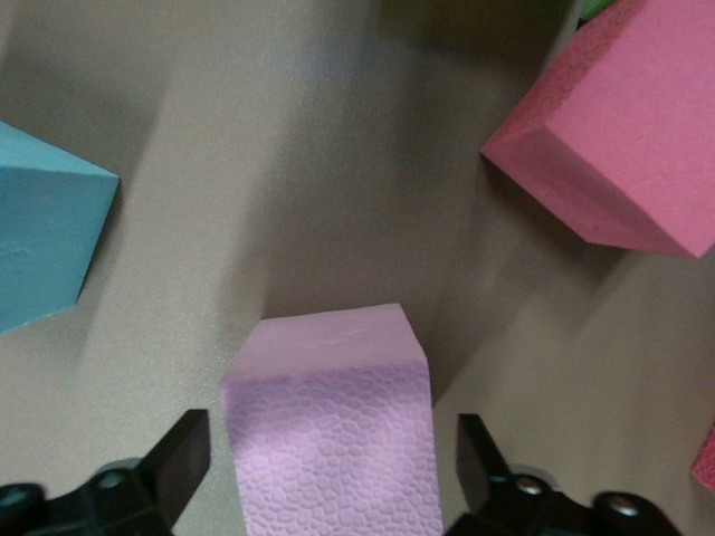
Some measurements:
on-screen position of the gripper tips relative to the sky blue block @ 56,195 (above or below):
below
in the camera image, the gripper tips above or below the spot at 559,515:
above
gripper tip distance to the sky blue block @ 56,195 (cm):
12.7
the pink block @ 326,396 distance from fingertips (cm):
5.1
